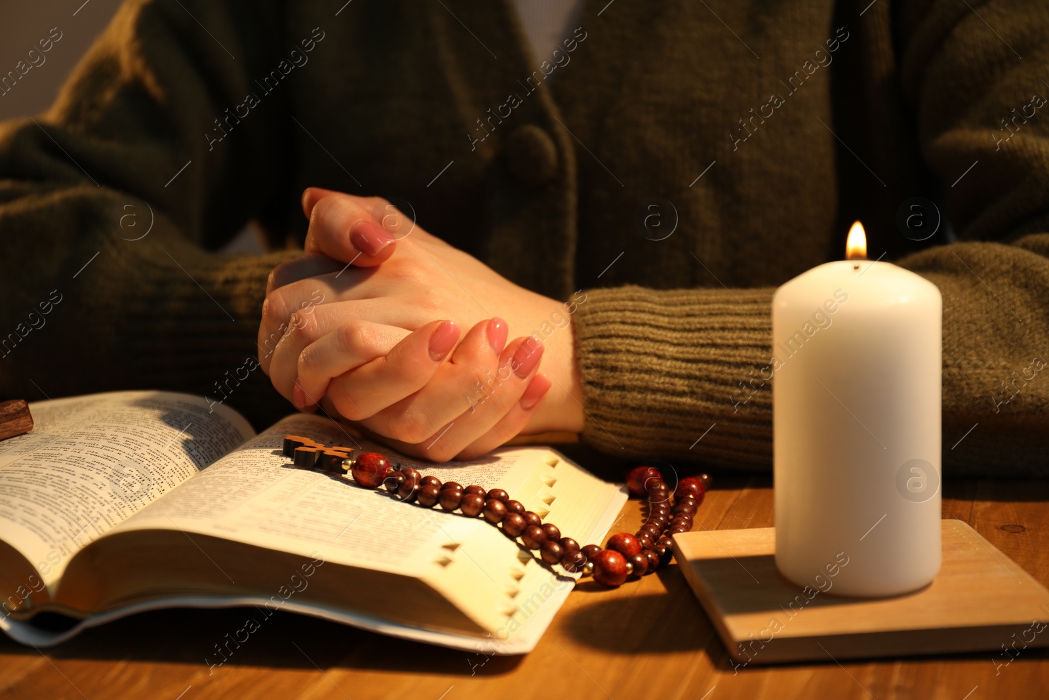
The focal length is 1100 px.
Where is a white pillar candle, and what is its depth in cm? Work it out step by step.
Location: (857, 426)
Endpoints: (857, 222), (860, 593)
Apparent span = √((860 - 857)² + (593 - 222)²) = 371 px
True span ≈ 14.5 cm
Distance = focal length · true span / apparent span = 1100 · 14.5 / 371 = 43.0 cm
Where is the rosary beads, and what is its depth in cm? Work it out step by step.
Location: (526, 521)
Endpoints: (283, 451), (686, 530)
Apparent span = √((686 - 283)² + (530 - 451)²) = 411 px
True span ≈ 18.7 cm
Distance = focal length · true span / apparent span = 1100 · 18.7 / 411 = 50.0 cm
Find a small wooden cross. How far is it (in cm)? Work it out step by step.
Location: (317, 454)
Endpoints: (283, 446), (353, 464)
Apparent span = √((353 - 283)² + (464 - 446)²) = 72 px
True span ≈ 3.4 cm
Distance = focal length · true span / apparent span = 1100 · 3.4 / 72 = 51.9 cm
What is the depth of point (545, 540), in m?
0.49
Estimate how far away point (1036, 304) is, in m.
0.59
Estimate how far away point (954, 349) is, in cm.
57.9
